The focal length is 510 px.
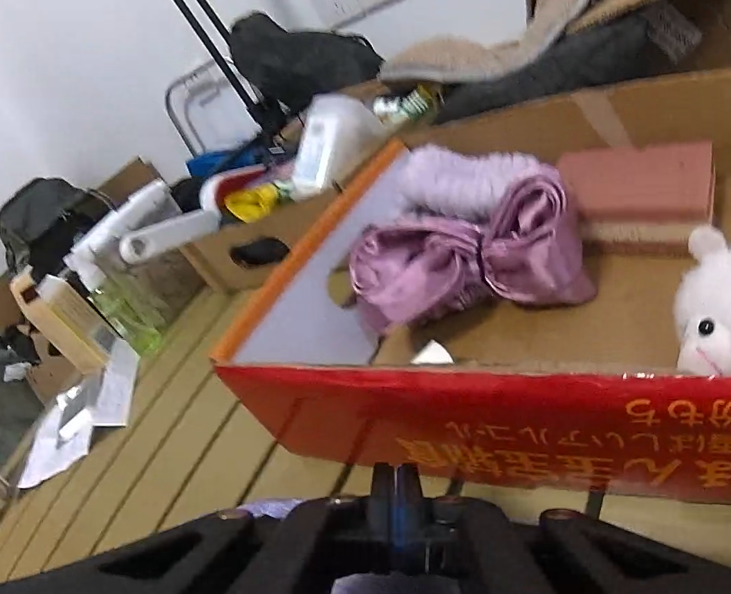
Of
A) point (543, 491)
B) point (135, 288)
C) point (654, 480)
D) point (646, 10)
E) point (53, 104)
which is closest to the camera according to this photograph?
point (654, 480)

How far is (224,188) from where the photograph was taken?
0.495 meters

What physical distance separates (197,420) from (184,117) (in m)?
1.077

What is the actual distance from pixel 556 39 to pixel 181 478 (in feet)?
1.393

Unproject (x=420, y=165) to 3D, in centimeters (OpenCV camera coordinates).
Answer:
(3.4, -8.5, 32.5)

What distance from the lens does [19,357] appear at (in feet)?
4.204

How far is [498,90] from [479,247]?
18.3cm

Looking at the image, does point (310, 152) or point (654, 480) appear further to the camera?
point (310, 152)

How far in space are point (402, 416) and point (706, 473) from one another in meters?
0.105

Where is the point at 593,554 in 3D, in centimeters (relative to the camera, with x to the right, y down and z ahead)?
(3.6, 4.0, 6.9)

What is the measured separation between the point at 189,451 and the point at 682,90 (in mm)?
383

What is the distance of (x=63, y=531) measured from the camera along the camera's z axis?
1.066ft

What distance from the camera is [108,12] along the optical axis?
1.051m

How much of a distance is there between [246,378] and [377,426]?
0.063 meters

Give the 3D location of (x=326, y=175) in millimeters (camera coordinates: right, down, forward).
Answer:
(-28, -88, 365)

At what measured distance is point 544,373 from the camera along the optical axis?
0.134 m

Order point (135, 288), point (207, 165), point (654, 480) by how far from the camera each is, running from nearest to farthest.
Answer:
1. point (654, 480)
2. point (135, 288)
3. point (207, 165)

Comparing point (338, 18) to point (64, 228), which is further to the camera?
point (64, 228)

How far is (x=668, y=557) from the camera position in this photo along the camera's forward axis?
63 millimetres

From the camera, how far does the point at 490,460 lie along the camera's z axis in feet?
0.570

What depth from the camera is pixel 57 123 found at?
1.383 m

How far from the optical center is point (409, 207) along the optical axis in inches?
12.94

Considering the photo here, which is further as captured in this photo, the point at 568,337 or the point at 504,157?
the point at 504,157
